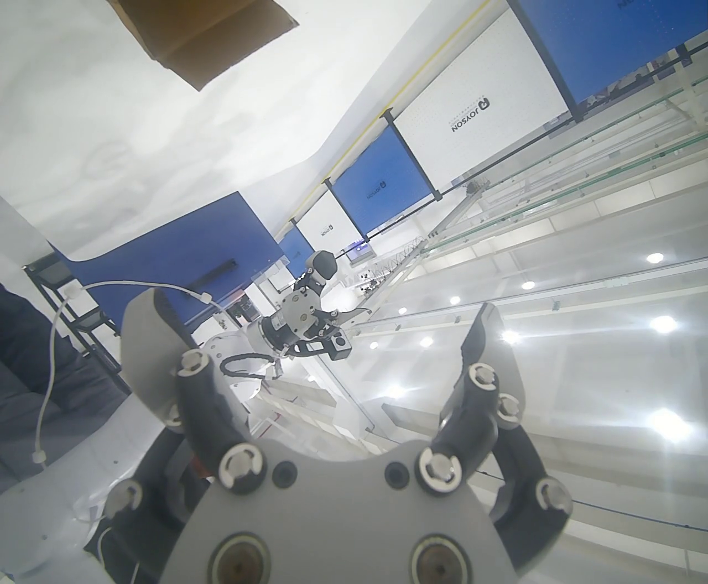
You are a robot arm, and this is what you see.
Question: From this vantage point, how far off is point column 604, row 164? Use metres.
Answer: Approx. 3.75 metres.

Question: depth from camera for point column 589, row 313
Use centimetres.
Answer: Approx. 359 centimetres.

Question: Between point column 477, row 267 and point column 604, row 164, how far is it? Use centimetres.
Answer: Approx. 267 centimetres.

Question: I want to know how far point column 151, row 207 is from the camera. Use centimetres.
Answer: Approx. 44 centimetres.

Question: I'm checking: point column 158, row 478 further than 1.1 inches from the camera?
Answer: Yes.

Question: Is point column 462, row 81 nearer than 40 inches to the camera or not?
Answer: No.

